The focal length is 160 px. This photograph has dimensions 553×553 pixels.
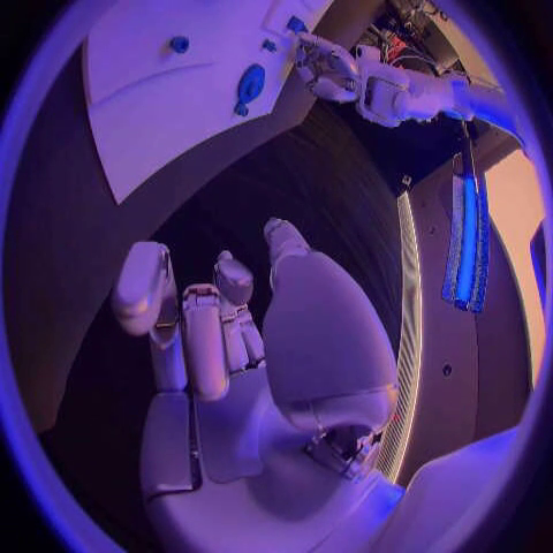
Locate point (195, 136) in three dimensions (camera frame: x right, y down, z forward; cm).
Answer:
(-12.2, -17.7, 19.0)

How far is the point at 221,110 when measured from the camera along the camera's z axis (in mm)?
193

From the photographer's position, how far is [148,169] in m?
0.149

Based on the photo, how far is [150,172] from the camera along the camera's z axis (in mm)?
156

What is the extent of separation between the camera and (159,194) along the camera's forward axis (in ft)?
0.678

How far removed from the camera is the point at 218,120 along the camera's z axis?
0.207 meters

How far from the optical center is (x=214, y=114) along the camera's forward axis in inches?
7.47

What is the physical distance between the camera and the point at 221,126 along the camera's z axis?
228mm

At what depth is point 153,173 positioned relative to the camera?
163 mm

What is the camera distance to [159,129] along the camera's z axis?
124 mm
